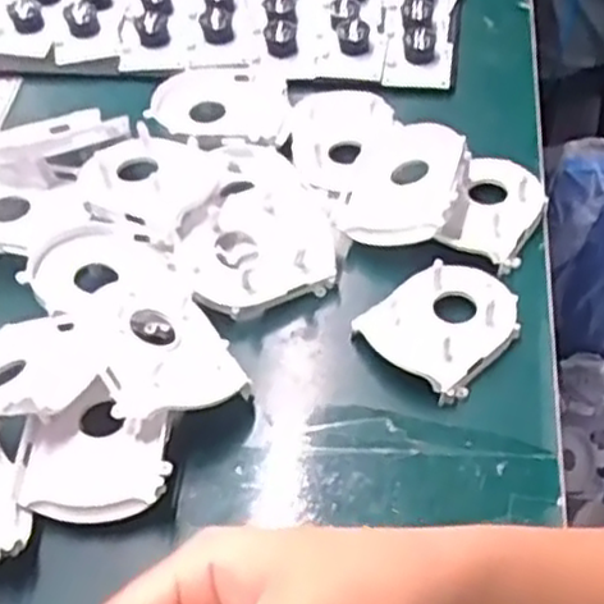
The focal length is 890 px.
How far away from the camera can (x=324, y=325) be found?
0.491 metres

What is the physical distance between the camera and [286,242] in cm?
48.9

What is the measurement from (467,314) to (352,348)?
2.50 inches

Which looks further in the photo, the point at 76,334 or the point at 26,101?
the point at 26,101

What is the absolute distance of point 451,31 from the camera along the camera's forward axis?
0.630 meters

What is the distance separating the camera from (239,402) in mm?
447

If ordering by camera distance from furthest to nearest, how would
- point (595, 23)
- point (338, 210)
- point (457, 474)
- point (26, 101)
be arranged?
point (595, 23) → point (26, 101) → point (338, 210) → point (457, 474)

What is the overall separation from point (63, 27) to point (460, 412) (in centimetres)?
39.6

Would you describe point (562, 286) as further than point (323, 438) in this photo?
Yes

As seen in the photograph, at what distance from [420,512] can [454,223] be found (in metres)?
0.182

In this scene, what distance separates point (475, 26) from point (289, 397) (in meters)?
0.322

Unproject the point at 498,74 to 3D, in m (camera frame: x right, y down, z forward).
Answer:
(0.137, -0.155, 0.629)

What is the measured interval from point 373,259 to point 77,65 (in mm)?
264

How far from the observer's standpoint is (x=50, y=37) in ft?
2.122

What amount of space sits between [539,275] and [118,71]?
12.53 inches

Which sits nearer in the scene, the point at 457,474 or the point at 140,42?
the point at 457,474

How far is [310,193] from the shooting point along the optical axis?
50.7cm

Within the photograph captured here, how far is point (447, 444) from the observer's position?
1.380 ft

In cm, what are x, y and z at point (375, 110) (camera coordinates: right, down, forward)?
(4.6, -11.4, 55.5)

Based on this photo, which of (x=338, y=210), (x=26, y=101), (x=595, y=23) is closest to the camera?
(x=338, y=210)

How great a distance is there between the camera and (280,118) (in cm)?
56.7

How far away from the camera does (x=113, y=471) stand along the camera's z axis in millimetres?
407

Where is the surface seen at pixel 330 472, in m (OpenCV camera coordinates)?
(0.014, 0.082, 0.417)
